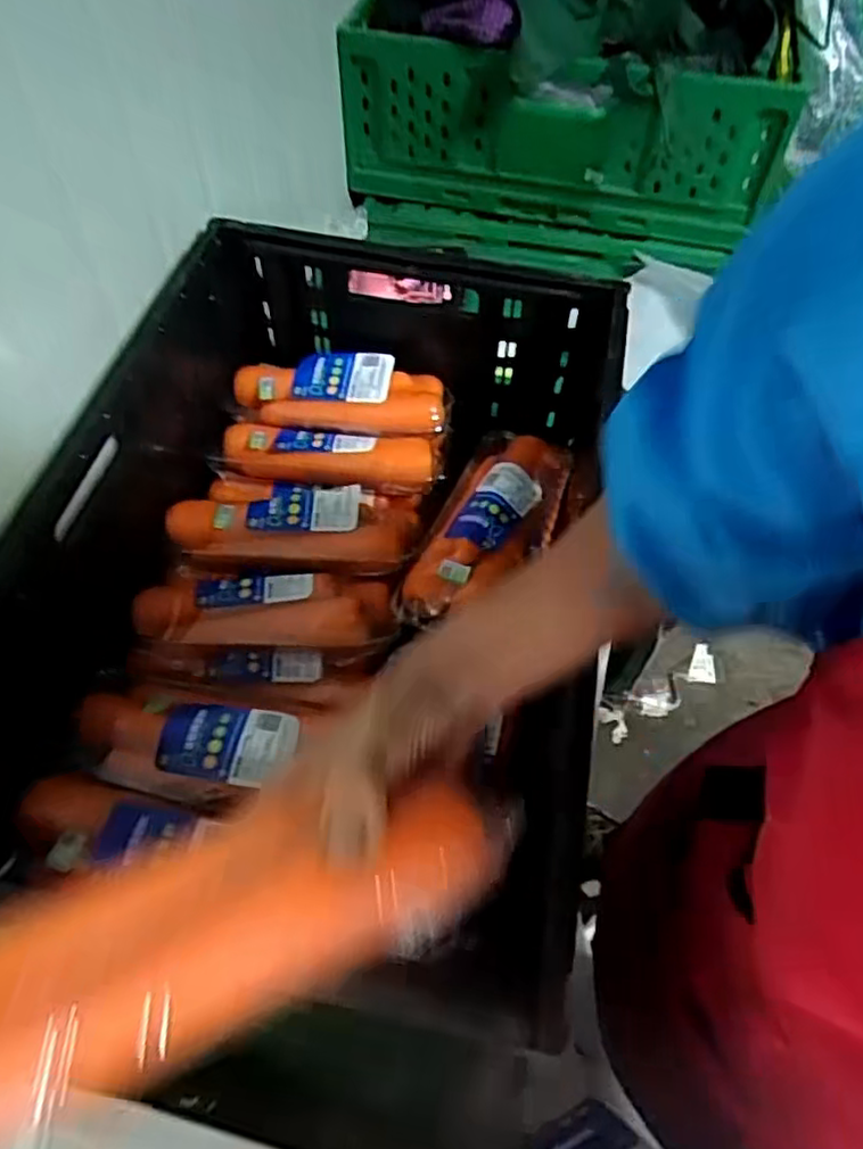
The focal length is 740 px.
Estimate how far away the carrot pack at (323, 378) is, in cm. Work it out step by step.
Edge pixels: (233, 393), (446, 395)
Physical span ~ 21.8 cm
Apparent span = sqrt((446 - 233)**2 + (395 - 393)**2) = 213 px
Distance = focal length * physical span / apparent span = 740 * 21.8 / 213 = 75.7 cm
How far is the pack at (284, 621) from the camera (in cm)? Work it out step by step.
Edge pixels: (133, 611), (393, 611)
Physical span ~ 22.1 cm
Apparent span = 393 - 133 = 260 px
Distance = focal length * physical span / apparent span = 740 * 22.1 / 260 = 62.9 cm
